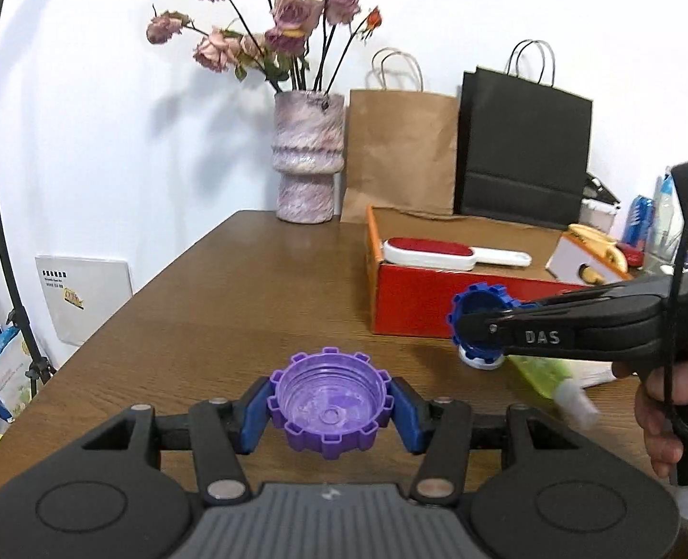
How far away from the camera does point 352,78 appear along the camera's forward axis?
621 millimetres

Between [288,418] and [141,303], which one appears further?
[141,303]

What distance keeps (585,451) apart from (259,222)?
0.621 meters

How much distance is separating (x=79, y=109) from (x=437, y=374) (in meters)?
0.985

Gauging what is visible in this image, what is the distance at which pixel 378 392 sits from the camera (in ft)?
0.467

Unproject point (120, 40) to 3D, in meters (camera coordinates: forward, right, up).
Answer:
(0.579, -0.519, 0.578)

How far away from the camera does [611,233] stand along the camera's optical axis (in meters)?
0.701

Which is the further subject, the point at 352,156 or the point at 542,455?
the point at 352,156

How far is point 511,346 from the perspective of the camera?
0.167 meters

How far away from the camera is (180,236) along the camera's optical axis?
0.786 meters

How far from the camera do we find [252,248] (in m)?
0.513

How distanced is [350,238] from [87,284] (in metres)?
0.803

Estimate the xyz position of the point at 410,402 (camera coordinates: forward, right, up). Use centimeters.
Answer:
(11.8, 2.4, -4.3)

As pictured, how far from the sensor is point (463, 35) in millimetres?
560

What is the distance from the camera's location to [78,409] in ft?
0.665

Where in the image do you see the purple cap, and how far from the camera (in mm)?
[329,409], 143 mm

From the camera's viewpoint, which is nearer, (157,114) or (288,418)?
(288,418)

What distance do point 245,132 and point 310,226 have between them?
26.3 cm
